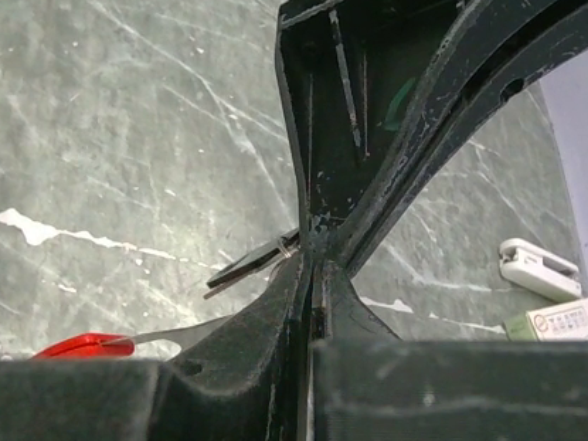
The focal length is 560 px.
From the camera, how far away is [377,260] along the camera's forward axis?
48.8cm

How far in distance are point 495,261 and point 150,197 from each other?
355 millimetres

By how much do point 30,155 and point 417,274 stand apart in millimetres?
326

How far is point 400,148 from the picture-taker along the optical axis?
0.154 meters

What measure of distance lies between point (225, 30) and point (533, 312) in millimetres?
388

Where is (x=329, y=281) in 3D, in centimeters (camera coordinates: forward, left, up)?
(11.8, -0.8, -1.3)

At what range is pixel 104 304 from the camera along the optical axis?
36.0cm

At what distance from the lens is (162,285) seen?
0.383 meters

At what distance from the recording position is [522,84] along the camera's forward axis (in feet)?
0.536

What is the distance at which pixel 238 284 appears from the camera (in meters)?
0.412

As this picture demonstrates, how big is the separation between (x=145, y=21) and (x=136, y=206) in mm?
169

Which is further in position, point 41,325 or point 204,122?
point 204,122

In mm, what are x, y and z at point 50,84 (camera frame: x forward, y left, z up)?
(401, 171, 96)

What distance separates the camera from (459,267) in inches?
21.15

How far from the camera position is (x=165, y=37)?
0.468 m

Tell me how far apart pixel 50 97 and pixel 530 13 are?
347 millimetres

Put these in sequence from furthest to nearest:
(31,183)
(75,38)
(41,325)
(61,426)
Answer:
(75,38)
(31,183)
(41,325)
(61,426)

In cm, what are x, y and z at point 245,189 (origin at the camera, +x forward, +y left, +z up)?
(44.8, 3.8, 2.5)

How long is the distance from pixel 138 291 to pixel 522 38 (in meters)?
0.294

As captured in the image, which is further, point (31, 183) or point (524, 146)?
point (524, 146)

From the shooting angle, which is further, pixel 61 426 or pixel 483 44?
pixel 483 44

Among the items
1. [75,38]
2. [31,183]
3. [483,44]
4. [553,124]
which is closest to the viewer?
[483,44]

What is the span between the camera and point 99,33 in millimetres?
438
